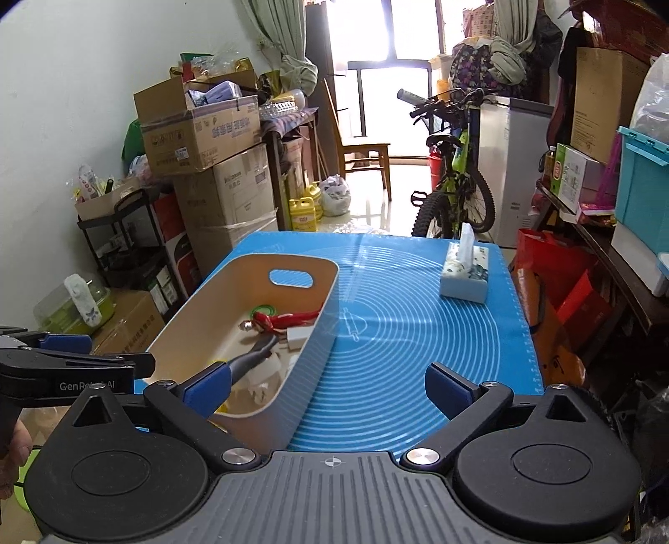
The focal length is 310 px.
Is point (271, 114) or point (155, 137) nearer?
point (155, 137)

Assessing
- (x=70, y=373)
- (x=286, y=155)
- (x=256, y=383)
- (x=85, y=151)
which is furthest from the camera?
(x=286, y=155)

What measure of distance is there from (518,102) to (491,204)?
0.565 m

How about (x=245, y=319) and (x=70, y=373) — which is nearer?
(x=70, y=373)

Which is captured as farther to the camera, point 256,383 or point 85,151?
point 85,151

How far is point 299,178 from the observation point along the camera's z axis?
1829mm

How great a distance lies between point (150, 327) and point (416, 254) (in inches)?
40.38

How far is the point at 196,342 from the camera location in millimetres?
446

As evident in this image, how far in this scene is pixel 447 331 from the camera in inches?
19.62

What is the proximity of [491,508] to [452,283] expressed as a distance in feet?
1.789

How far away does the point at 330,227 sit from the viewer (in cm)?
186.9

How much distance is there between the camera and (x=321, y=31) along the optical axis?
1.770 meters

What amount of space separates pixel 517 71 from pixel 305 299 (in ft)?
6.355

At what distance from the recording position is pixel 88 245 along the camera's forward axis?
105.6 cm

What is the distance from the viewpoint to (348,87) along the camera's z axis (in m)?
2.694

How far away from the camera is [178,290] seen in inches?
52.48

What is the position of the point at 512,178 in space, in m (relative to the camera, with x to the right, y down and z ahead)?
(0.898, -0.578, 1.309)

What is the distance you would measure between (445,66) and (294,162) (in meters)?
1.635

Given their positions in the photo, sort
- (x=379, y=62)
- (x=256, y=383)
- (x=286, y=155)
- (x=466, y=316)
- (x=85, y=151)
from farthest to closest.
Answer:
(x=379, y=62) > (x=286, y=155) > (x=85, y=151) > (x=466, y=316) > (x=256, y=383)

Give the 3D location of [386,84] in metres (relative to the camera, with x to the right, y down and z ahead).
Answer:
(0.542, -2.147, 2.656)

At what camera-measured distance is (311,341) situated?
0.361 m

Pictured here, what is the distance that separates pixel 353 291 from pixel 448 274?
0.185 m

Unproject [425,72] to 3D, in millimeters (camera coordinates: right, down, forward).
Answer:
(924, -2229, 2478)
